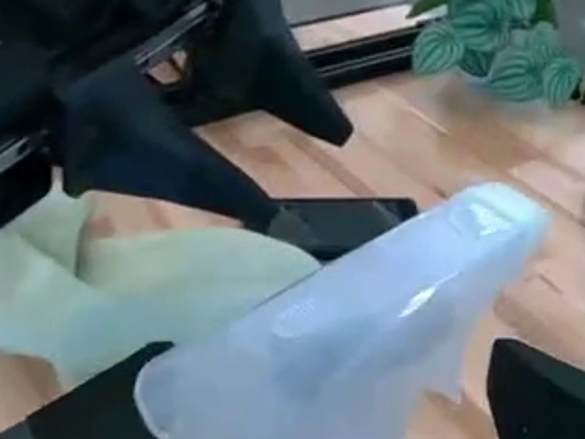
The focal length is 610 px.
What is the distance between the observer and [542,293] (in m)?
0.458

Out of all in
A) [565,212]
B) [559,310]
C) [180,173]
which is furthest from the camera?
[565,212]

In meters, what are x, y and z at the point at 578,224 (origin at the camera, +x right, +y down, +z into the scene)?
(0.249, 0.005, 0.529)

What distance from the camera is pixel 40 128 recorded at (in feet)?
0.675

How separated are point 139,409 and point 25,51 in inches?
6.11

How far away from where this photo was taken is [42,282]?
372mm

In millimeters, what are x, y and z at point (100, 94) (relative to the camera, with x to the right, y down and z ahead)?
(-61, -39, 195)

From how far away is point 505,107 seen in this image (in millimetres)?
711

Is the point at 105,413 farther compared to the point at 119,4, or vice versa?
the point at 119,4

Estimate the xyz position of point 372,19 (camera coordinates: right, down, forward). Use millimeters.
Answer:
(116, -290, 908)

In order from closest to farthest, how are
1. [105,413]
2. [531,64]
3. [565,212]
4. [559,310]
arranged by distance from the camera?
[105,413], [559,310], [565,212], [531,64]

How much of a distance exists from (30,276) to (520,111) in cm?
55.8

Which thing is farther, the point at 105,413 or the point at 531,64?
the point at 531,64

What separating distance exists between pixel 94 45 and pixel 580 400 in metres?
0.198

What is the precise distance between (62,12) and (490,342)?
0.335 m

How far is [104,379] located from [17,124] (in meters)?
0.136

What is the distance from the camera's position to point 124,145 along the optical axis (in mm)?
214

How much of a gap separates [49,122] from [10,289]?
20.3 centimetres

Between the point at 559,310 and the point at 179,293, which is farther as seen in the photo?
the point at 559,310

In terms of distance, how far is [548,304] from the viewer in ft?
1.470

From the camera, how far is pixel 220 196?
8.48 inches

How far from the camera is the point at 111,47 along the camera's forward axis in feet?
0.734

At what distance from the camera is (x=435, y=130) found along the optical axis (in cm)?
66.4
